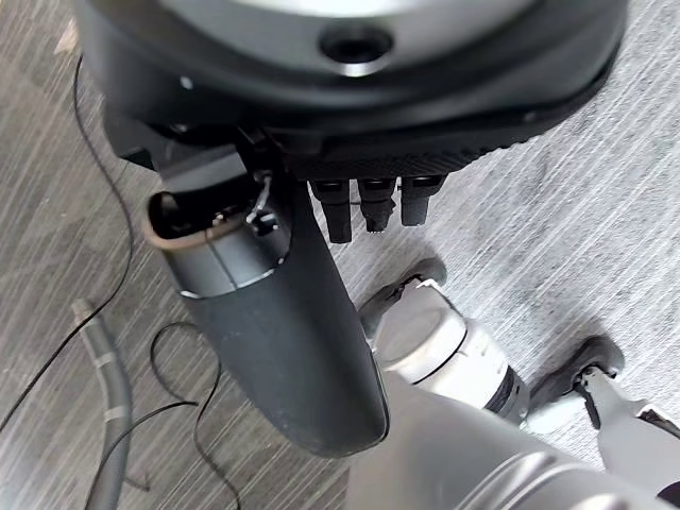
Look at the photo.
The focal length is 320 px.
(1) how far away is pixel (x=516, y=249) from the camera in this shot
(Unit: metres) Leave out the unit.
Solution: 0.547
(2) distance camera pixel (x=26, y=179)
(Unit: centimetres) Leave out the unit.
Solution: 70.7
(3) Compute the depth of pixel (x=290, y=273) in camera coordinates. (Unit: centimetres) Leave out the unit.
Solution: 6.5
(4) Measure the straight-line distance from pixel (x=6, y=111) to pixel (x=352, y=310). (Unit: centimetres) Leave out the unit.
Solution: 103.8
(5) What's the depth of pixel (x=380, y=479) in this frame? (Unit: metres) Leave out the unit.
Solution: 0.174
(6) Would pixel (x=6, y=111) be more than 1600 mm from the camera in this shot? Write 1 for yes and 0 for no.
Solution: 0
